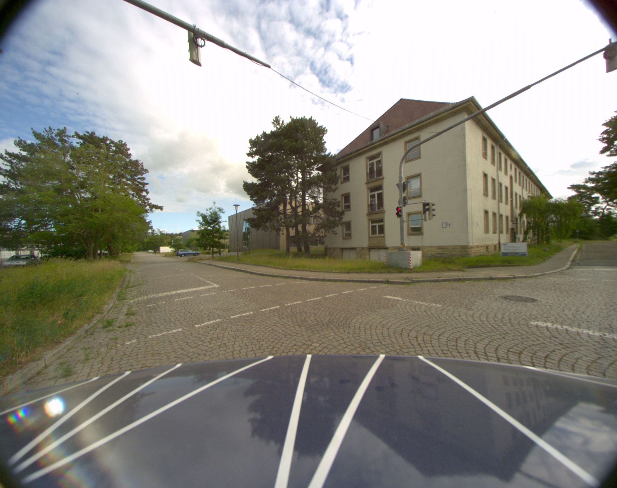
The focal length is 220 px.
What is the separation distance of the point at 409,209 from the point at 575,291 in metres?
14.8

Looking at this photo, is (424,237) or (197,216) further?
(197,216)

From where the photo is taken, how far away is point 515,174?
28771mm

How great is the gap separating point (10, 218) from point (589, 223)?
379 ft

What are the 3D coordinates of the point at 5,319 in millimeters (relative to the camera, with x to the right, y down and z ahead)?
(-5643, 1353, 4018)

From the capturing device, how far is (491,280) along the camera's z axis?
8884 millimetres

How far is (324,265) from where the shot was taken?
1308cm

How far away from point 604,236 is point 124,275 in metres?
104

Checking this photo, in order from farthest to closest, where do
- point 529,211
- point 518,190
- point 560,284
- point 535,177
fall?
point 535,177
point 518,190
point 529,211
point 560,284

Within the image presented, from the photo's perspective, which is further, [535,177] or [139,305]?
[535,177]

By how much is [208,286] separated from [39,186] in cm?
2780

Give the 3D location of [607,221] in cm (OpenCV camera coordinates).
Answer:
(8126, -687, 5905)

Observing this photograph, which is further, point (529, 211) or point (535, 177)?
point (535, 177)

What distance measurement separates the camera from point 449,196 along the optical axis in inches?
705

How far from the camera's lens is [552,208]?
2605 cm

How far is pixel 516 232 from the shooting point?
94.7ft

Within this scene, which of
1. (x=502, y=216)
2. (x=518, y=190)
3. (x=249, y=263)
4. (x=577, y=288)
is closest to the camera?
(x=577, y=288)

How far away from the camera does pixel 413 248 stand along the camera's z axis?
2046 centimetres

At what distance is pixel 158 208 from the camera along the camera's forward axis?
128 ft

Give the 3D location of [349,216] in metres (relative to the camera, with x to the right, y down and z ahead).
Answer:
(4.88, -3.67, 26.44)

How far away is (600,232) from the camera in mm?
60754

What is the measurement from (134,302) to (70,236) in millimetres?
28874

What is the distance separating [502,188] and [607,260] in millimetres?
12427
